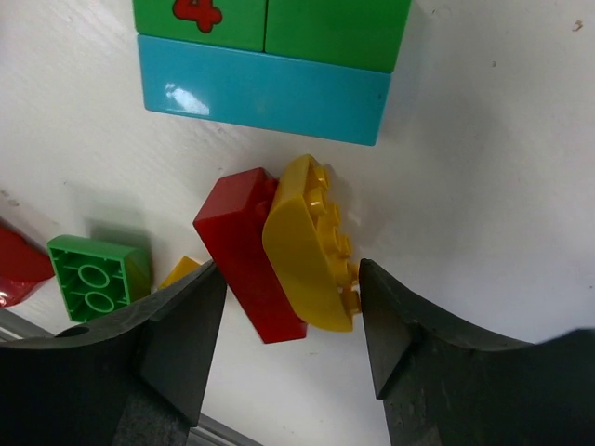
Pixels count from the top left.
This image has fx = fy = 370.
Input: Would shifting the yellow face brick at (309, 253) a little to the left in the picture bring it closer to the green brick at (104, 276) there?
[1] yes [2] no
Output: [1] yes
Input: Someone behind the camera has a finger on the yellow face brick at (309, 253). Should I tell them to slide it right or left to reach the green brick at (104, 276)?
[1] right [2] left
Output: [2] left
